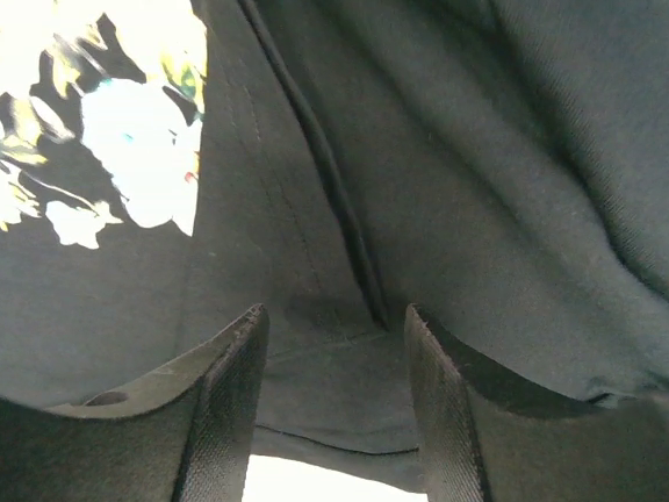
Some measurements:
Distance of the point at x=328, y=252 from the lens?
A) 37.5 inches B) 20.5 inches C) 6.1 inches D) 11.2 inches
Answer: C) 6.1 inches
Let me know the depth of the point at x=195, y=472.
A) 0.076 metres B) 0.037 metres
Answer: A) 0.076 metres
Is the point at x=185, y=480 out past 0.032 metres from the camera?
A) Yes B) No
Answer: A) Yes
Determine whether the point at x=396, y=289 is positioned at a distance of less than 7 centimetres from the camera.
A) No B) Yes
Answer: A) No
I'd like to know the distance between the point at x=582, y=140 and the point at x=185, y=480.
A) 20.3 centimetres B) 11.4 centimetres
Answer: B) 11.4 centimetres
